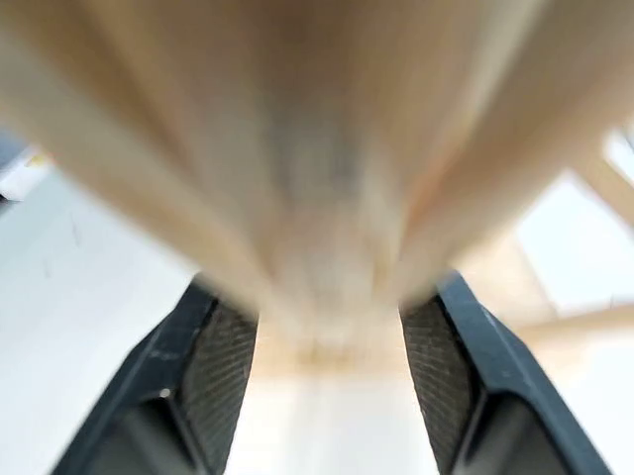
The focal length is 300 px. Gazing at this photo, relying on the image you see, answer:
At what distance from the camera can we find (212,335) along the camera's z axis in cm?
6.6

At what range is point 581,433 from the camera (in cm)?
5.1

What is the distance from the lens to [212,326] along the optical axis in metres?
0.065

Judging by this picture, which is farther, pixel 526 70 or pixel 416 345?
pixel 416 345

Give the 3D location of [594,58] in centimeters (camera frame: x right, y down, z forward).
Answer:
(3.6, -2.5, 3.9)

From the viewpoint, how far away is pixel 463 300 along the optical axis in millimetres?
63

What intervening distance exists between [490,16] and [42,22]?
0.054 m

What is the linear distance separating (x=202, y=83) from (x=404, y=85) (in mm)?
27

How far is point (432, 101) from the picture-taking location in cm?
4.2

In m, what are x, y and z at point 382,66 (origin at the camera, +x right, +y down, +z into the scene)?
(0.007, -0.023, 0.039)

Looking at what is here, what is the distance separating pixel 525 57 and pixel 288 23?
0.101ft

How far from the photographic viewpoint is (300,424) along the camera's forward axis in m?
0.176

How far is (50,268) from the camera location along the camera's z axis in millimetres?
221

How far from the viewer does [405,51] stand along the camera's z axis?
0.038 metres

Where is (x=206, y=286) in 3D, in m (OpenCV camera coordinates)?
(-0.025, 0.009, 0.062)

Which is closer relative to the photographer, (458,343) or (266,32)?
(266,32)

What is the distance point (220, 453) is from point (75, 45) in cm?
7.5

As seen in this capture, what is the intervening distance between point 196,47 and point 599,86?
0.055 metres

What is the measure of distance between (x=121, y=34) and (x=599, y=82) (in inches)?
2.51

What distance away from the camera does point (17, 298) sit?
0.206m

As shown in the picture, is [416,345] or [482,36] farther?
[416,345]
